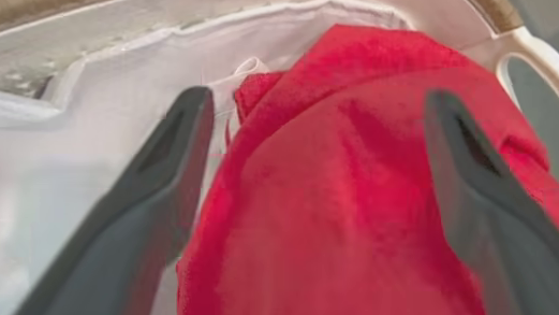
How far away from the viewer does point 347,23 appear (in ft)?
0.766

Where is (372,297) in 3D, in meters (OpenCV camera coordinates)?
(0.033, 0.048, 0.191)

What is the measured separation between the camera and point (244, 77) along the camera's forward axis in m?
0.239

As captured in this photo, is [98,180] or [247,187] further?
[98,180]

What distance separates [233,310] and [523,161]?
4.81 inches

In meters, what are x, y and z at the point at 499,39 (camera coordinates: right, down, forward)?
(0.091, -0.048, 0.206)

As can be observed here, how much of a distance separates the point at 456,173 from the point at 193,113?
0.158ft

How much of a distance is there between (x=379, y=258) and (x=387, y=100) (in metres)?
0.057

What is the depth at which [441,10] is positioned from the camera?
214mm

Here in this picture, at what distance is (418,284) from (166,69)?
132 mm

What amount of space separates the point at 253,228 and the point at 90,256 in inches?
5.37

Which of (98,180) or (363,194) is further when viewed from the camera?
(98,180)

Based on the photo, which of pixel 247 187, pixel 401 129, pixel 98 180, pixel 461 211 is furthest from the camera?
pixel 98 180

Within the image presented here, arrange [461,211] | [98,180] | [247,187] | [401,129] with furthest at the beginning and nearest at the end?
[98,180] > [247,187] > [401,129] > [461,211]

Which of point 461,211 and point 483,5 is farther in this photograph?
point 483,5

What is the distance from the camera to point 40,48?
0.176m

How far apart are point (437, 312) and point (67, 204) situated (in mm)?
164

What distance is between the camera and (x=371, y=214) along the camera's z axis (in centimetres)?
19.3

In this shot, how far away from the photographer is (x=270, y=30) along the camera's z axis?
0.766ft

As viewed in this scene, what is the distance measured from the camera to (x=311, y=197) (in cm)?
19.7

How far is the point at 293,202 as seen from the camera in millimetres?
200

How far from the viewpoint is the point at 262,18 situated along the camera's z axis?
0.227 m

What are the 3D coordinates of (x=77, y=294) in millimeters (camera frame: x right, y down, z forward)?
(-25, 17, 69)
